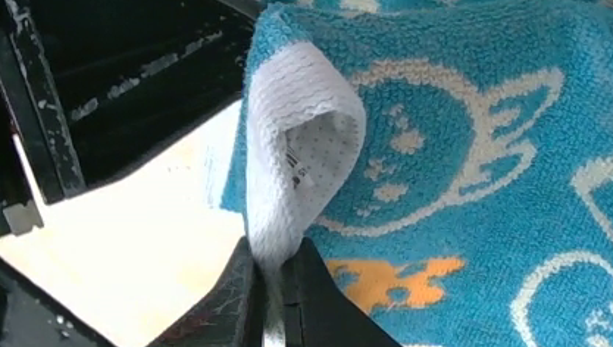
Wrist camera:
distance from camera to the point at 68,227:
30.3 cm
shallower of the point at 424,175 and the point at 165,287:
the point at 424,175
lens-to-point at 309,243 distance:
13.3 cm
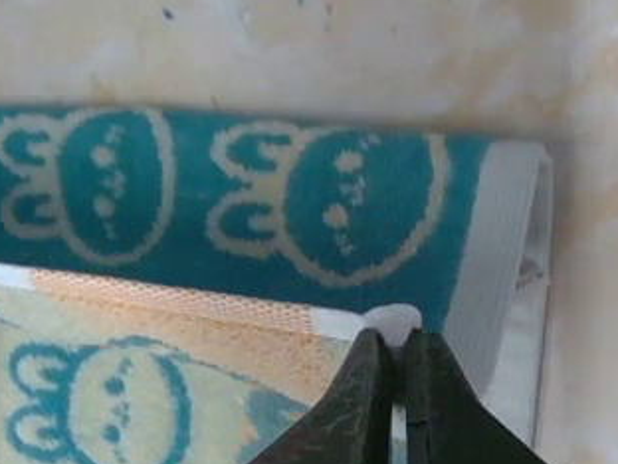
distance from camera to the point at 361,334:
14.2 cm
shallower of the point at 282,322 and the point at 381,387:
the point at 381,387
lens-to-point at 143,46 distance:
26.9 cm
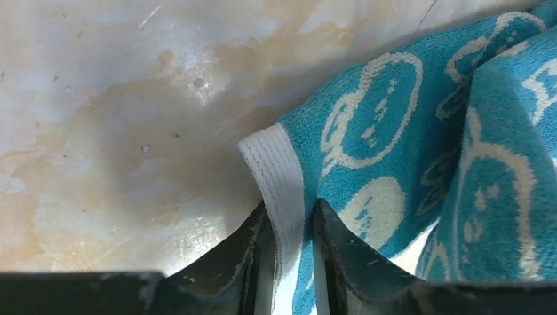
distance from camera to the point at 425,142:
17.1 cm
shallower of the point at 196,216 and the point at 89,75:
the point at 89,75
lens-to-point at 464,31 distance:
15.5 cm
